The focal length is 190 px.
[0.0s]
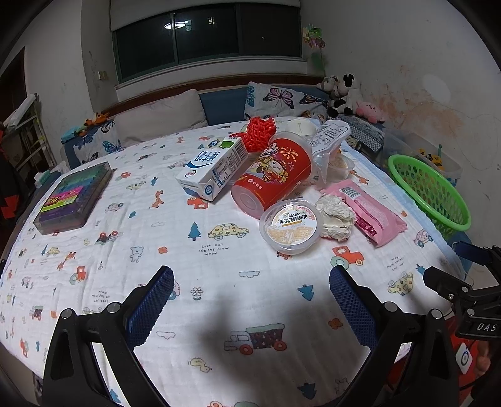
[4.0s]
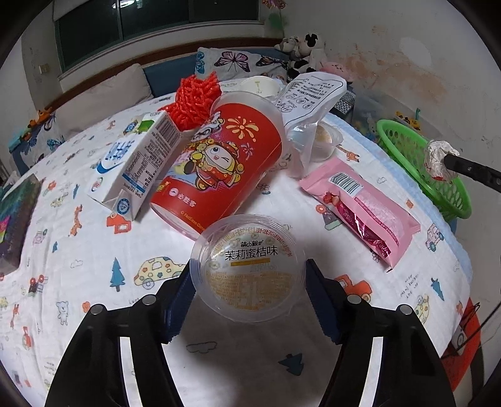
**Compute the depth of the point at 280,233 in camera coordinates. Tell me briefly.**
Depth: 116 mm.

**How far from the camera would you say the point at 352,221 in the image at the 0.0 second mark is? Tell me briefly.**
198 mm.

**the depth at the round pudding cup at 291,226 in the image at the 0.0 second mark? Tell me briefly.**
Looks like 207 mm.

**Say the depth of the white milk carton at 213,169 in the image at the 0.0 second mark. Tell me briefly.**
About 266 mm from the camera.

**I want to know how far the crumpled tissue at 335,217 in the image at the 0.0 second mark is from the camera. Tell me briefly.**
I'd estimate 199 mm.

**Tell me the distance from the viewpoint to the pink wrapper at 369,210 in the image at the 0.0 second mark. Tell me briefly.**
221 mm or so.

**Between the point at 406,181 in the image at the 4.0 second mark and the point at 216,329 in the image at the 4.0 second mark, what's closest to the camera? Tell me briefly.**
The point at 216,329 in the image at the 4.0 second mark is in front.

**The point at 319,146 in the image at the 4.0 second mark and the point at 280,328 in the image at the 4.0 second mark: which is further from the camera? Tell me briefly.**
The point at 319,146 in the image at the 4.0 second mark is deeper.

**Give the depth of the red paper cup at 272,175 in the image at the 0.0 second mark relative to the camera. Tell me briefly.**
Close to 233 mm.

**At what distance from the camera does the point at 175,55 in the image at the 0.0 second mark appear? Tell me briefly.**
Looks like 1383 mm.

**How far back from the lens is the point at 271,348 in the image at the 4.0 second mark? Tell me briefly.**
Estimated at 108 mm.

